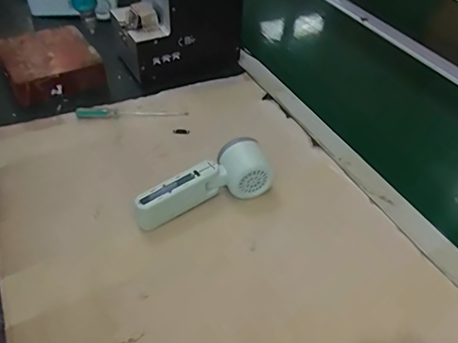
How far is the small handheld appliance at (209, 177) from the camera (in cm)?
50.2
